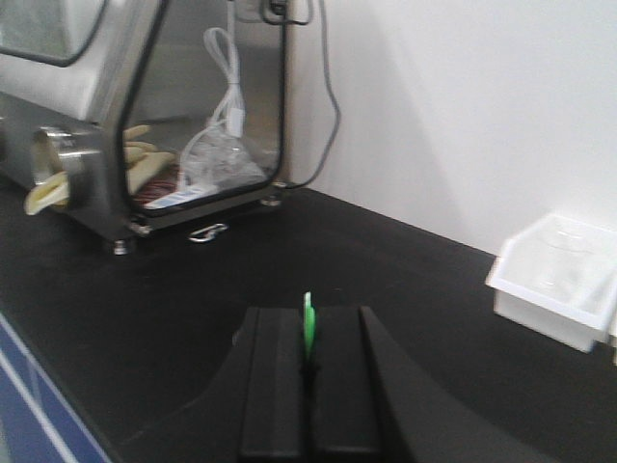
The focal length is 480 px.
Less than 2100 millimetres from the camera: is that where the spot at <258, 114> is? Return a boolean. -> True
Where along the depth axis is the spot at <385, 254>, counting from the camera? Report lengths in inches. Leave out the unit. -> 35.4
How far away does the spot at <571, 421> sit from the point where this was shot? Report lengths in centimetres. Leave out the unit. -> 53.0
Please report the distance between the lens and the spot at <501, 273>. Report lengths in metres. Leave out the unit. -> 0.698
